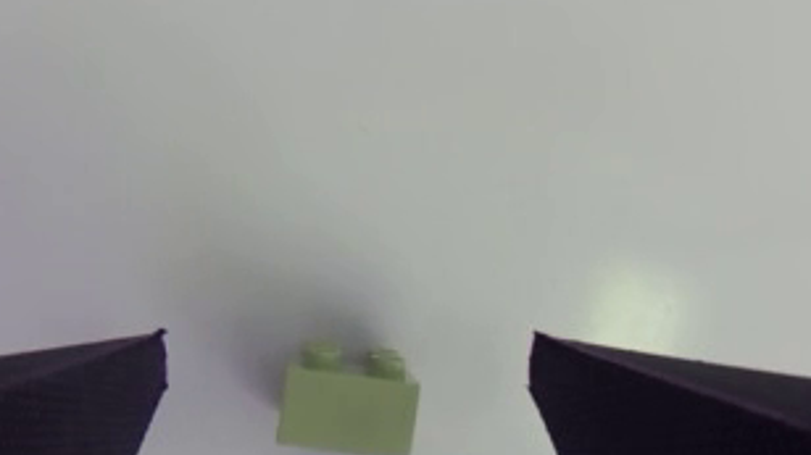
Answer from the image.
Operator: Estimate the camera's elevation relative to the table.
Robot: It's 168 mm up.
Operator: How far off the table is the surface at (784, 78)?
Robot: Its height is 0 mm.
